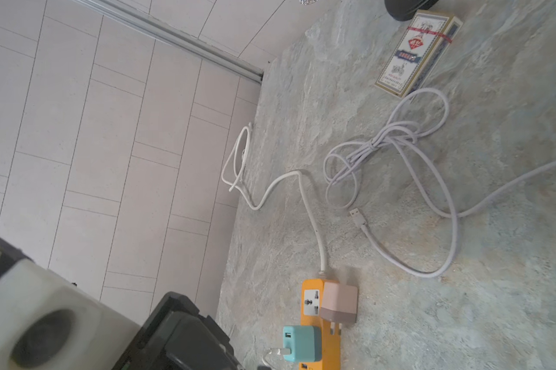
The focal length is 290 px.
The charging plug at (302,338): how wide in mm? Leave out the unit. 50
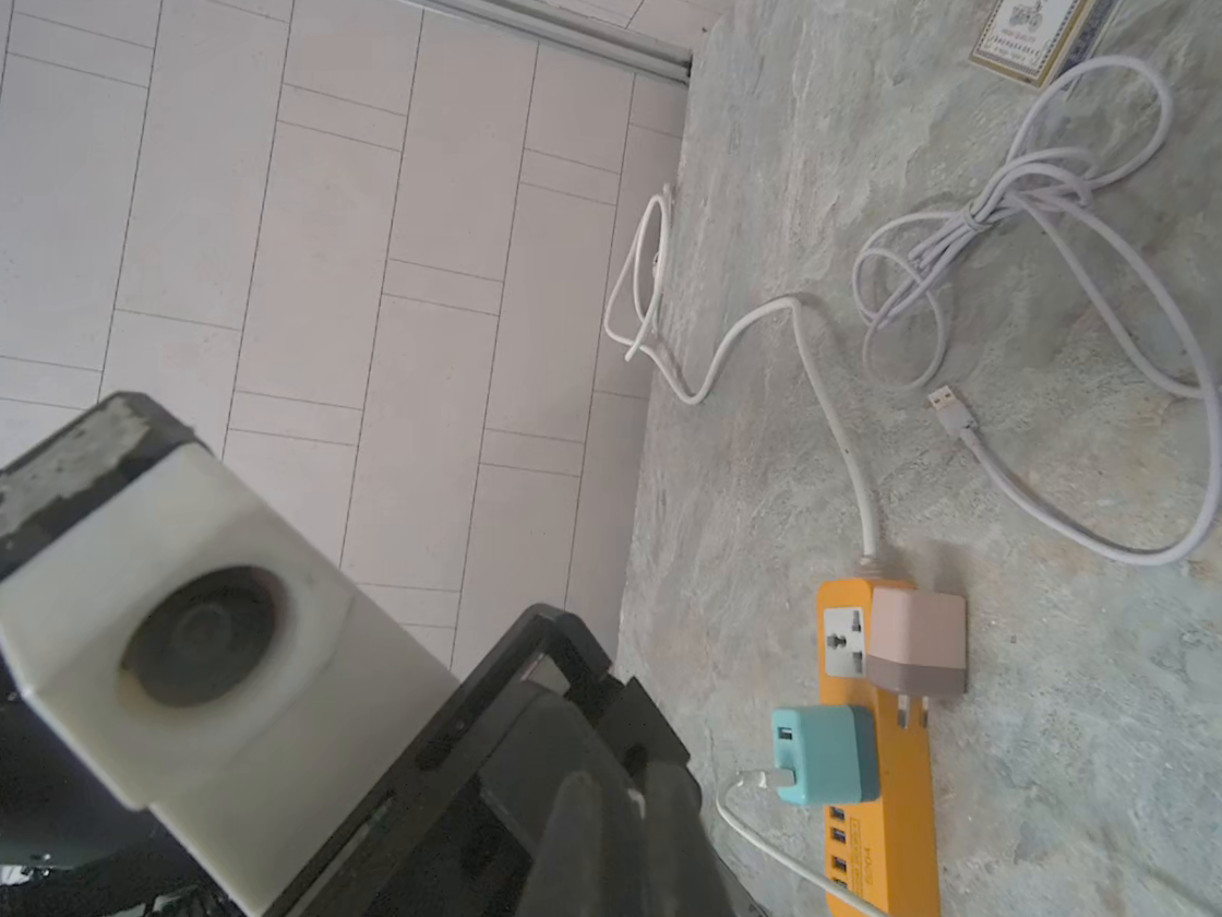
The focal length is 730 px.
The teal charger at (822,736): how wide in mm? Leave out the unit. 51
